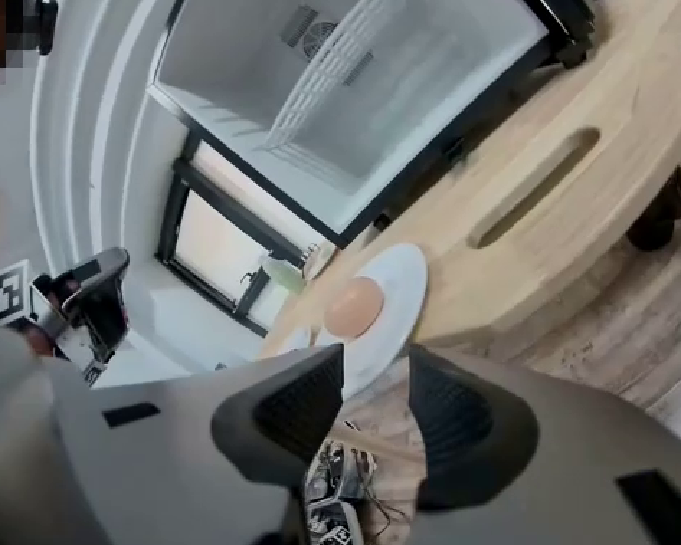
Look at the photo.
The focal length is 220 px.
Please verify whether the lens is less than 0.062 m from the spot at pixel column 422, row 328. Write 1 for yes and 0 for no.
0
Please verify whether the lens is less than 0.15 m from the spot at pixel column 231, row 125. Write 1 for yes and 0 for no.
0
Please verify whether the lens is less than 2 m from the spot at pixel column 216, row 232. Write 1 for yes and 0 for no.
1
